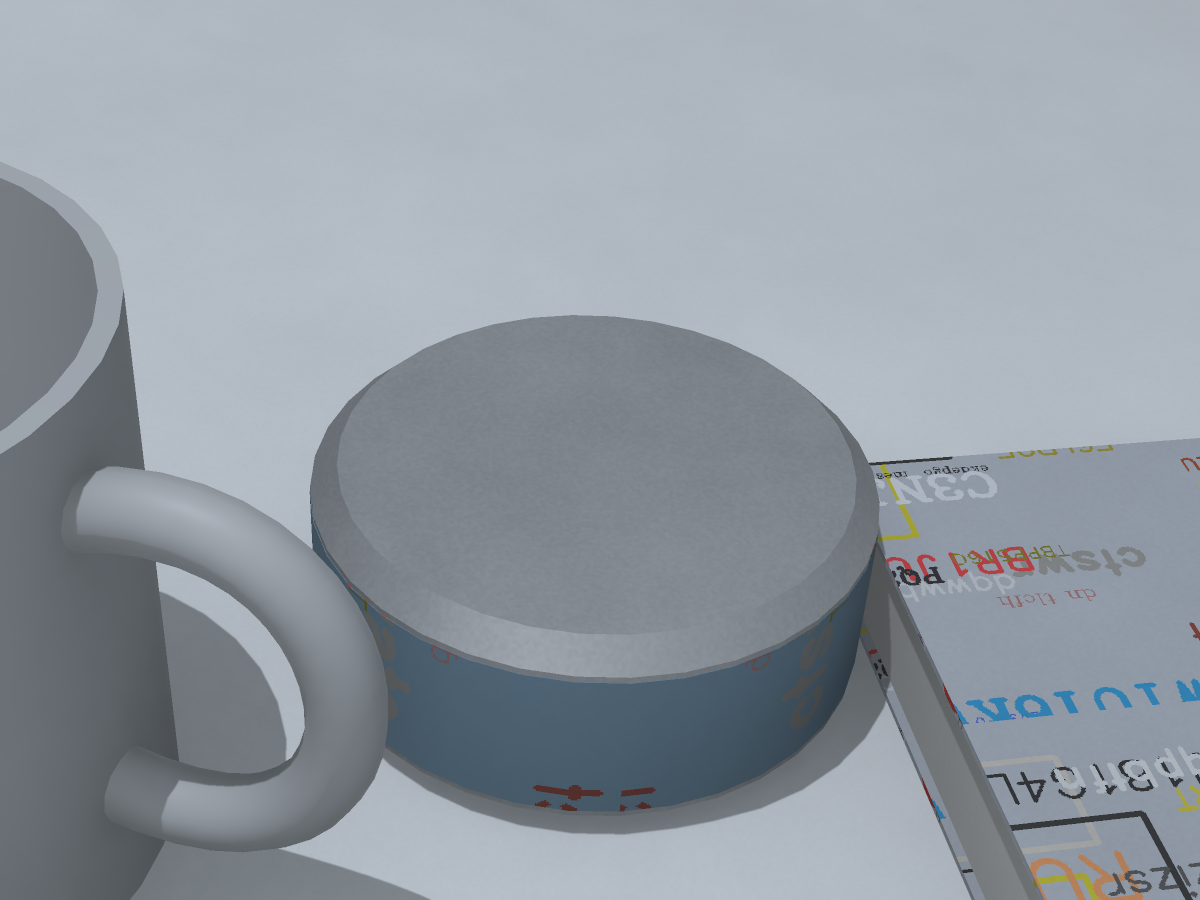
Query: Tell me which of the mug near (107,605) and the can near (598,560) sits nearer to the lens.
Result: The mug.
Query: What's the distance to the point at (87,662) from the camera position? A rough figure will do.
Result: 9 inches.
Query: How far is the point at (1149,666) from the can near (598,560)? A rough figure will do.
Result: 3 inches.
Query: Measure the point at (481,860) to the point at (326,519), straight line. A rough figure will do.
Result: 2 inches.
Query: Would you say the point at (1149,666) is behind the point at (16,602), depth-wise, from the camera's view?
Result: Yes.
Query: What is the depth value of the point at (676,771)? A rough figure will do.
Result: 10 inches.
